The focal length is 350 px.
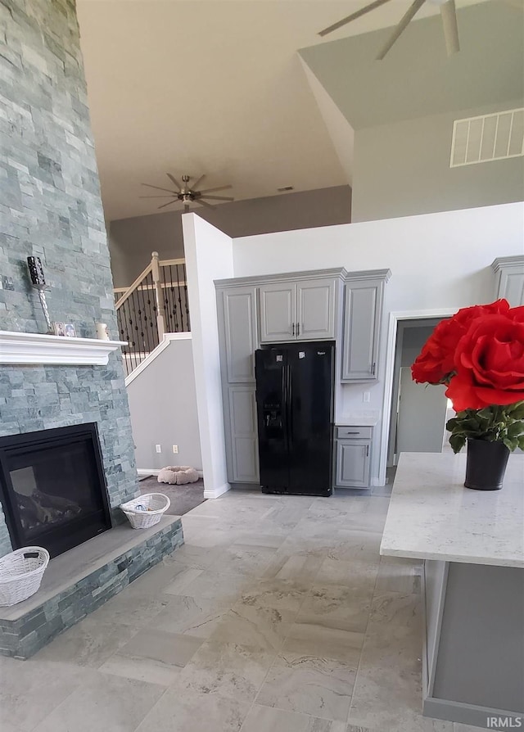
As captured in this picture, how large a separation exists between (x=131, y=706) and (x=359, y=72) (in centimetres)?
545

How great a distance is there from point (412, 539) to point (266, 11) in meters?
4.31

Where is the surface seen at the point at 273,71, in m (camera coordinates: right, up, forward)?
(0.12, 3.27, 3.84)

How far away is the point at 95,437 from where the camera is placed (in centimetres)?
255

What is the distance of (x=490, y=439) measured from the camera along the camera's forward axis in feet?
3.84

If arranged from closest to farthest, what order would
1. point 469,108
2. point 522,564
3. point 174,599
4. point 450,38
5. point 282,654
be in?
point 522,564 → point 282,654 → point 174,599 → point 450,38 → point 469,108

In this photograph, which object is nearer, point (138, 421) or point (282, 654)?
point (282, 654)

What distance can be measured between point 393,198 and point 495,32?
1.65m

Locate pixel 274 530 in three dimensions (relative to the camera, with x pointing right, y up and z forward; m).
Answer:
(0.11, -1.47, 3.07)

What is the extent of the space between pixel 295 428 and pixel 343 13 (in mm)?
4003

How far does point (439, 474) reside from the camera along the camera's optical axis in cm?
144

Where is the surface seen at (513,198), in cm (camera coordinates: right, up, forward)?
(295, 196, 406)

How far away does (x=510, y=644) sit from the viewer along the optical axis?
1197mm

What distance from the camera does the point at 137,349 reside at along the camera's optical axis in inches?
246

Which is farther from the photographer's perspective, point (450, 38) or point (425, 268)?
point (425, 268)

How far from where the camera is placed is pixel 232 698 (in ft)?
5.02

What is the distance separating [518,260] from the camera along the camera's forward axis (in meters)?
3.10

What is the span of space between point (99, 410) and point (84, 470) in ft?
1.43

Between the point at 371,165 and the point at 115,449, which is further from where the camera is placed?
the point at 371,165

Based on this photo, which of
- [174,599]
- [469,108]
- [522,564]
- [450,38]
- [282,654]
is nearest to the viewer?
[522,564]

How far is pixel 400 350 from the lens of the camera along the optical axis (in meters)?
4.49

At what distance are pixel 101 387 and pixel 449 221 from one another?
3677mm

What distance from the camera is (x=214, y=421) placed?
12.7 ft
